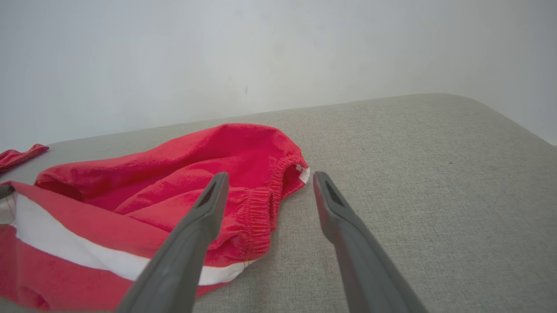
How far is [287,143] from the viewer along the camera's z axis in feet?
0.705

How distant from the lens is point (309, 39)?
0.462 metres

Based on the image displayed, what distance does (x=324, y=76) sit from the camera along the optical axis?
1.664ft

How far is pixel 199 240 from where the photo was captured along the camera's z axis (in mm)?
73

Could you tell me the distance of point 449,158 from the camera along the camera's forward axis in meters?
0.231

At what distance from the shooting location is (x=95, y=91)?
0.554 metres

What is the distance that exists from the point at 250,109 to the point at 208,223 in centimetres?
51.1

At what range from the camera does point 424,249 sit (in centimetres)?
15.9

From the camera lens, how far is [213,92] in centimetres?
54.5

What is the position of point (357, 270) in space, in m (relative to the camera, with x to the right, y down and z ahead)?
(0.023, 0.033, 0.061)

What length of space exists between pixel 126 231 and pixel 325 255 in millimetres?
153

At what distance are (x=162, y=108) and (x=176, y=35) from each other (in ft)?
0.649

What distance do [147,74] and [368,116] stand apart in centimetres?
52.1

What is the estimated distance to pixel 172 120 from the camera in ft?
1.955

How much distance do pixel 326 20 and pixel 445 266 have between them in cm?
46.2

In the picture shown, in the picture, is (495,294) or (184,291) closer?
(184,291)

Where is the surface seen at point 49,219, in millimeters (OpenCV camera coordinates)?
(-194, 54, 172)

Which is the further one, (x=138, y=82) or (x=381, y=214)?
(x=138, y=82)

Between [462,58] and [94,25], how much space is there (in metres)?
0.832

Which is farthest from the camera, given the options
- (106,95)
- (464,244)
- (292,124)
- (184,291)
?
(106,95)

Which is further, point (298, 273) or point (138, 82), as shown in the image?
point (138, 82)

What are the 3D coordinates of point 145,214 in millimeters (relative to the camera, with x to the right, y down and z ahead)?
(-106, 48, 171)

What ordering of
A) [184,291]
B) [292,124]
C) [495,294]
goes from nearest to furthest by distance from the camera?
[184,291]
[495,294]
[292,124]
